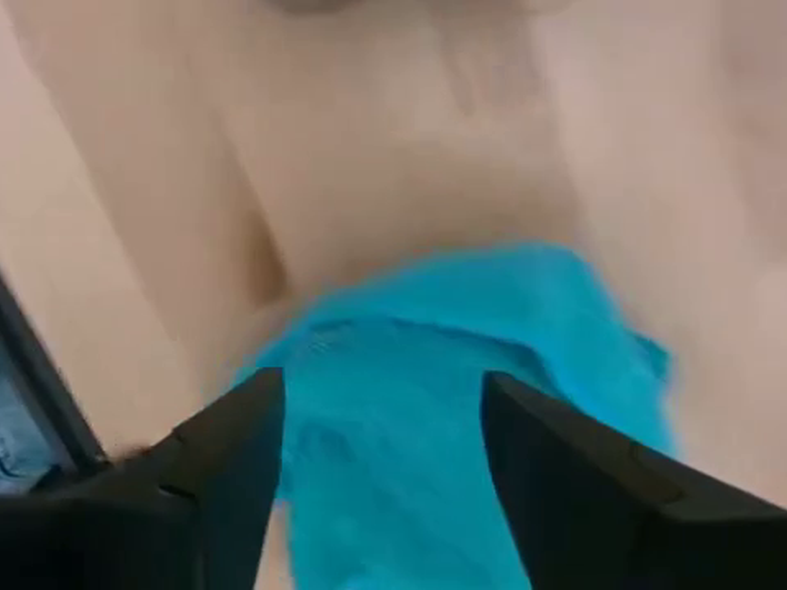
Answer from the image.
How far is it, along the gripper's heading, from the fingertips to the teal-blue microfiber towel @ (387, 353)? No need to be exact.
That'd be 5 centimetres.
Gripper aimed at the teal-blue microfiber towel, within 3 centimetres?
Yes.
